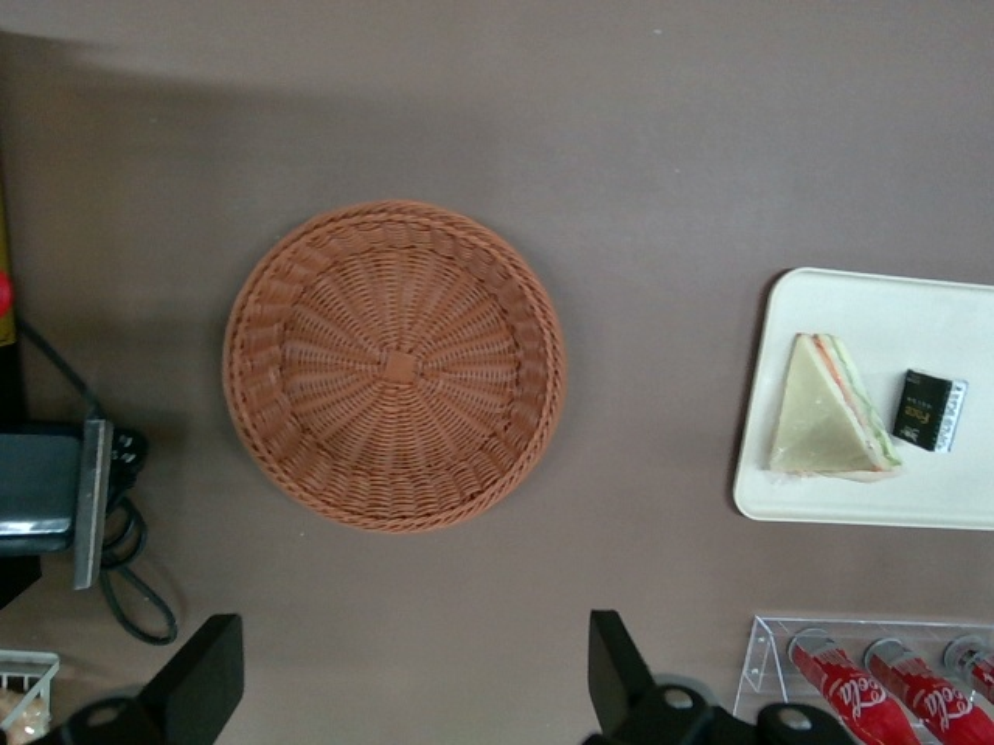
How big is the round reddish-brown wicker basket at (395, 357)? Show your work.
Actual span ≈ 29.1 cm
Edges: (224, 367), (564, 367)
Apparent span = 564 - 224 = 340 px
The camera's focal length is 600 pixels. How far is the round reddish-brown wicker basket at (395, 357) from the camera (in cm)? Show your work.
Distance from the camera = focal length · actual span / apparent span = 600 · 29.1 / 340 = 51.4 cm
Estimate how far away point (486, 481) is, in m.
0.560
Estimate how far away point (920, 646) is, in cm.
71.0
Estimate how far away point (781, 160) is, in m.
0.569
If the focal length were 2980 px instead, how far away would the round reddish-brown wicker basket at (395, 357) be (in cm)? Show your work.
Distance from the camera = focal length · actual span / apparent span = 2980 · 29.1 / 340 = 255.1 cm
